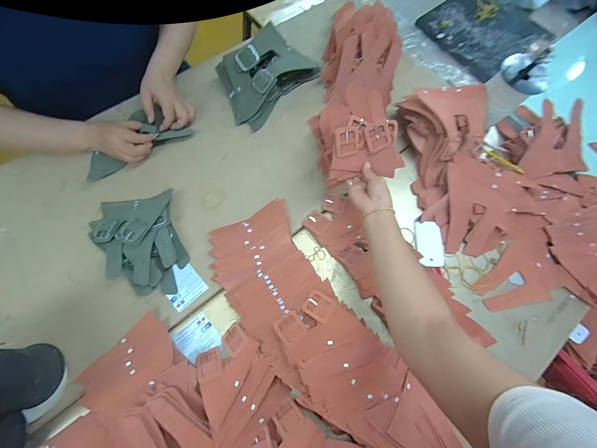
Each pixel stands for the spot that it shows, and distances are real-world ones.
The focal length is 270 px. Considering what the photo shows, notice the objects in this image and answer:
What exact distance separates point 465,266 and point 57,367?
0.80 m

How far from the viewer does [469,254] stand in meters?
0.61

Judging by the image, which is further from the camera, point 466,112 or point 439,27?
point 439,27

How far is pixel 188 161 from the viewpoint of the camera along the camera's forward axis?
635 mm

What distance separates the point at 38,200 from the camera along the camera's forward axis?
1.882ft

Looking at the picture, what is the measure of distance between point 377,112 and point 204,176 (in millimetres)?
399

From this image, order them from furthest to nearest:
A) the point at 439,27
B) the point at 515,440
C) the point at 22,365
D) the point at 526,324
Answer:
the point at 439,27 > the point at 526,324 > the point at 22,365 > the point at 515,440

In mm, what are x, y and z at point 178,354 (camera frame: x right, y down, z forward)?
(-221, 240, 505)

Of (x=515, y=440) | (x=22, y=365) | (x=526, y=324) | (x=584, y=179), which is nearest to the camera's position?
(x=515, y=440)

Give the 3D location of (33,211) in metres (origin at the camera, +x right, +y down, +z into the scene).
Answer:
(-0.551, -0.027, 0.571)

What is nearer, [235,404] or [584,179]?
[235,404]

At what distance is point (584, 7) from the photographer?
85.6cm

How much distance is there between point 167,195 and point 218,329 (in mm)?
303

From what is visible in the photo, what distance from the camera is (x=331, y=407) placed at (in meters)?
0.45

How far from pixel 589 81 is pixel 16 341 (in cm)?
158.3

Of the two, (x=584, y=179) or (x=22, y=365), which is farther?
(x=584, y=179)

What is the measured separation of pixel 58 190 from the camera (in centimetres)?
58.3

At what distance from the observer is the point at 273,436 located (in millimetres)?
466

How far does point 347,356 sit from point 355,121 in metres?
0.42

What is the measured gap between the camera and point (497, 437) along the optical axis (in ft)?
0.66

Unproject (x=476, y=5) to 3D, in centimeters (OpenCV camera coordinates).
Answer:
(53.3, -65.5, 82.2)

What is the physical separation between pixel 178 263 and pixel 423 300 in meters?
0.46

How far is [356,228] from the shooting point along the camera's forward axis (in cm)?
59.7
